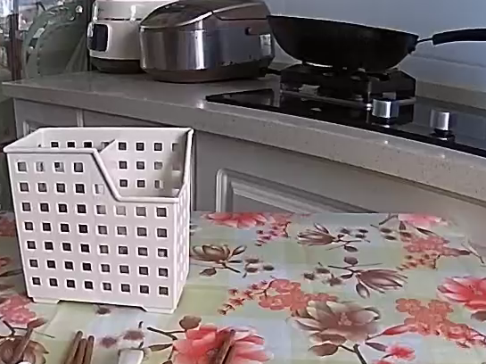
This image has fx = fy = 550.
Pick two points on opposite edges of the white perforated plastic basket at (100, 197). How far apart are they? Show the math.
Real size ≈ 16.2 cm
Opposite edges: (93, 301), (98, 127)
Apparent size = √((98 - 93)² + (301 - 127)²) = 174 px
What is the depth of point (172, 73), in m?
1.29
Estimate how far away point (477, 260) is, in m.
0.58
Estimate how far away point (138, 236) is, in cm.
45.8
